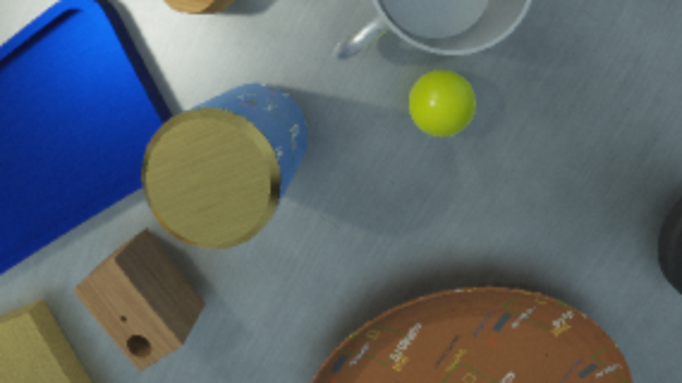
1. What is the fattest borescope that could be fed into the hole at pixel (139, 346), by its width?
about 0.7 inches
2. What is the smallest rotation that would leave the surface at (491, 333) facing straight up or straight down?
about 0 deg
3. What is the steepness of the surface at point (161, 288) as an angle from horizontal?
about 90 deg
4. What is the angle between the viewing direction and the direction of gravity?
about 16 deg
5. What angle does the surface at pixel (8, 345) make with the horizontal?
about 0 deg
